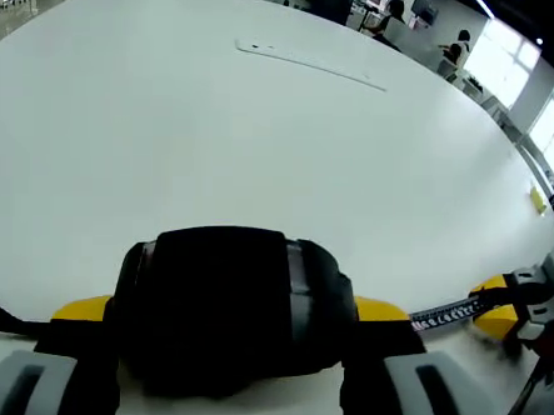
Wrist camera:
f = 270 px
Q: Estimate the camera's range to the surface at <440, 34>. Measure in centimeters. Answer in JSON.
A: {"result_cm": 365.5}
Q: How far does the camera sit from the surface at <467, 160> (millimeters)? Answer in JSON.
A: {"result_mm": 425}
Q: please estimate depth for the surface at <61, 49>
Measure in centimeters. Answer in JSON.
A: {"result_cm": 21.7}
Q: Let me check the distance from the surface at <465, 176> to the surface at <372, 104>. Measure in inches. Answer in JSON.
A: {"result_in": 8.4}
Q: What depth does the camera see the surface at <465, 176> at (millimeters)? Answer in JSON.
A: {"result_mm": 371}
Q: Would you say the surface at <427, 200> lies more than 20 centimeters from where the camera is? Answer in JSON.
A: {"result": true}
